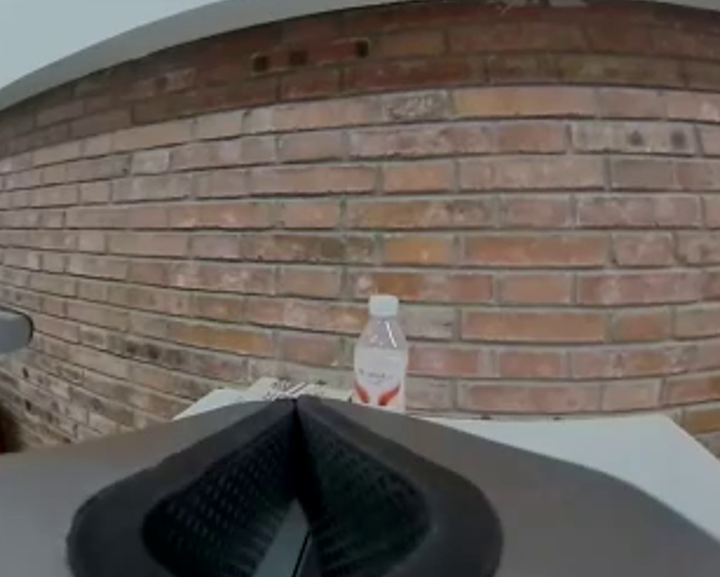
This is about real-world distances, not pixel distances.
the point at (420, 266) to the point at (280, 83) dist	413 mm
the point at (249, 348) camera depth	646 mm
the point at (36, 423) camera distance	839 mm
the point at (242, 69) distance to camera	571 mm
